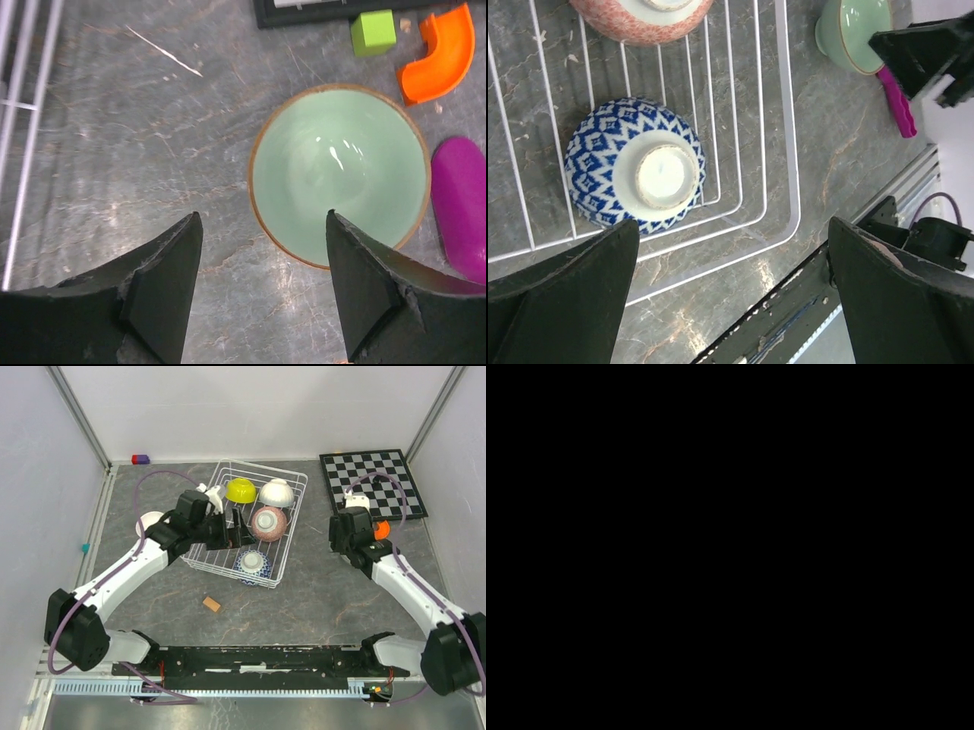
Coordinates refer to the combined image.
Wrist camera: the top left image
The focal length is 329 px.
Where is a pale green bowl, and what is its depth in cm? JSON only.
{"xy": [337, 174], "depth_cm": 24.3}
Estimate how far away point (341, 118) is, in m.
0.22
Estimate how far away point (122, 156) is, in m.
0.26
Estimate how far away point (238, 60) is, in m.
0.26
